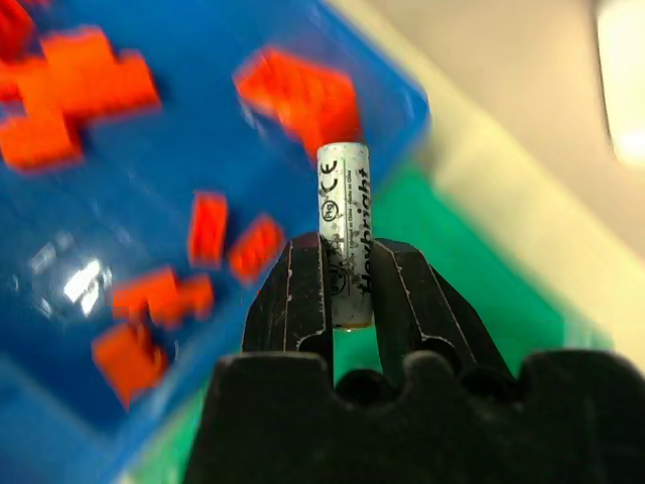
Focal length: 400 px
I'd like the distance from the camera to pixel (176, 142). (in centimetres) A rough figure will do.
21
Say the depth of pixel (578, 43). (in centimetres) A rough figure will do.
27
At which pixel can you see the battery, and how far away, in centimetres? Not visible? Then just say none.
(345, 227), 10 cm
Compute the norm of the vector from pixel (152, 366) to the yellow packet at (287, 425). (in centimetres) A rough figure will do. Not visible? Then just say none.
none
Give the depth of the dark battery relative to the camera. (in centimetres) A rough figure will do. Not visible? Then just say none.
none
